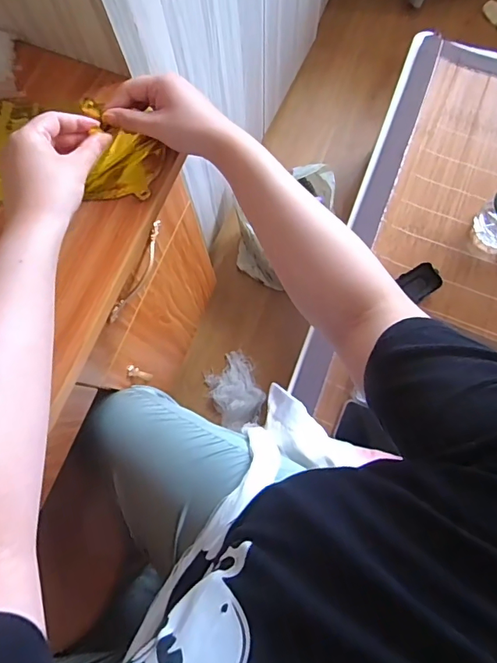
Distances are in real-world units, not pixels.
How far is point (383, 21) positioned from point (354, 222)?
41.18 inches

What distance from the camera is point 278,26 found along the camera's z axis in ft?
3.010

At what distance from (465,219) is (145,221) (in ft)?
2.030

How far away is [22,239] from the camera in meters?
0.354

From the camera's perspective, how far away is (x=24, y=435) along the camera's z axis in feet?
1.092

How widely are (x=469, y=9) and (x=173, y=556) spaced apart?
1.711m

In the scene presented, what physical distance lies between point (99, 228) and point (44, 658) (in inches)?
13.34

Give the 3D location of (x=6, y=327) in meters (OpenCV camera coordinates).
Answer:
(-0.175, -0.006, 0.330)

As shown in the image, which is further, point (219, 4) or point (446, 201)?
point (446, 201)

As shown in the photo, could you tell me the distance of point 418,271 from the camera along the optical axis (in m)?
0.756

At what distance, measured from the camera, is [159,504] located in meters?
0.605

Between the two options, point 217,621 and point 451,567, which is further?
point 217,621

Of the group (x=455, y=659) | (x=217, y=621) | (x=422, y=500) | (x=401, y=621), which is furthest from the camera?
(x=217, y=621)

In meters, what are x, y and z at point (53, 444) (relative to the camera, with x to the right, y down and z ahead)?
(-0.239, 0.133, 0.579)

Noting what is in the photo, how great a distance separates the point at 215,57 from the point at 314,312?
511mm

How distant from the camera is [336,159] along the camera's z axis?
1183 millimetres

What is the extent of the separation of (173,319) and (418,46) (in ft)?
2.419

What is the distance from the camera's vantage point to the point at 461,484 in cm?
25.5

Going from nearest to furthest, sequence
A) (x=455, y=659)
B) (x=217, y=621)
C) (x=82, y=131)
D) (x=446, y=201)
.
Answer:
(x=455, y=659) → (x=217, y=621) → (x=82, y=131) → (x=446, y=201)

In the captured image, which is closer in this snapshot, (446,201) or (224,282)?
(446,201)

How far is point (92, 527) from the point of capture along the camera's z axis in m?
0.766

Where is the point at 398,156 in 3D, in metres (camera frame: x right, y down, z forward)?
(0.283, -0.332, 0.801)

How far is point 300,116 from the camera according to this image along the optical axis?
1.340 metres
